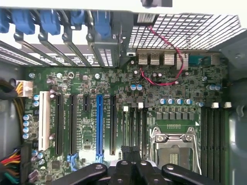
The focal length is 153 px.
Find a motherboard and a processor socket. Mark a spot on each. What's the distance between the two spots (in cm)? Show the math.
Motherboard: at (115, 96), depth ≈ 23.3 cm
Processor socket: at (173, 148), depth ≈ 23.8 cm
Offset in the image plane ≈ 12.2 cm
Depth offset = 23.8 - 23.3 = 0.5 cm
Total distance = sqrt(offset in the image plane^2 + depth offset^2) = sqrt(12.2^2 + 0.5^2) = 12.2 cm
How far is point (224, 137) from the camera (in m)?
0.24
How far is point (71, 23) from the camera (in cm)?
12.5
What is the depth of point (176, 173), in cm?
8.7
